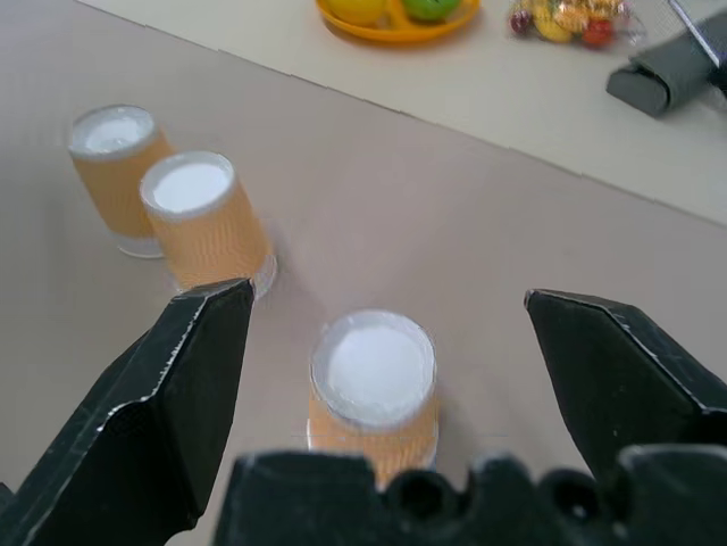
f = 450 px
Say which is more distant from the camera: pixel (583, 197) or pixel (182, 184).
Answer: Pixel (583, 197).
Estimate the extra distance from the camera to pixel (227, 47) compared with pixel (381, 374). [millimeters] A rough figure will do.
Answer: 334 millimetres.
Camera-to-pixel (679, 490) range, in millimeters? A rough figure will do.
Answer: 47 millimetres.
